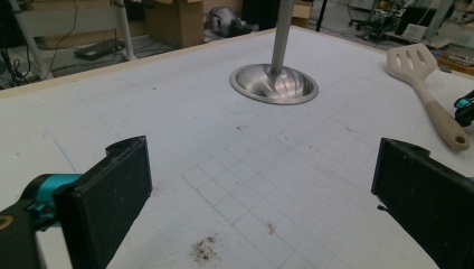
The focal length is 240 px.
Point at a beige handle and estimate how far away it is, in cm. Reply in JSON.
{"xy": [452, 131], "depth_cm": 31.1}
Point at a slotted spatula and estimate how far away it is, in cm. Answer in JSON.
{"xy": [411, 64], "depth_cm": 47.5}
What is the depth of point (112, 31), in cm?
209.2
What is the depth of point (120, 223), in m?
0.068
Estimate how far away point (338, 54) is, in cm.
56.6
